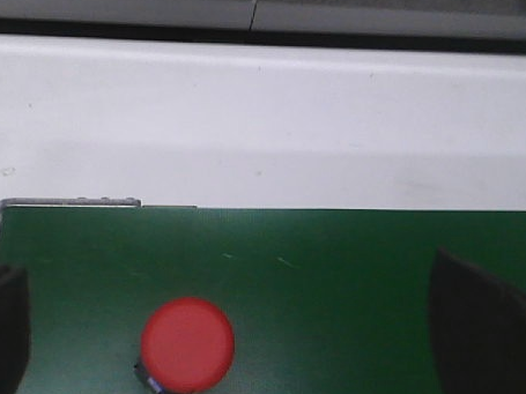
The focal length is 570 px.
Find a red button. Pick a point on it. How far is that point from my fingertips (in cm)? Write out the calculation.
Where the fingertips would meet: pixel (227, 333), depth: about 11.6 cm
Red button: pixel (189, 349), depth: about 22.2 cm
Forward = object depth - fingertip depth = 22.2 - 11.6 = 10.6 cm
Right of the fingertips: about -1.6 cm
Down from the fingertips: about 3.6 cm
Straight-line distance = sqrt(forward^2 + right^2 + down^2) = sqrt(10.6^2 + (-1.6)^2 + 3.6^2) = 11.3 cm
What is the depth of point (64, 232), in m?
0.319
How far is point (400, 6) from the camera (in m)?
0.443
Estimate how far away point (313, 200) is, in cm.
42.2
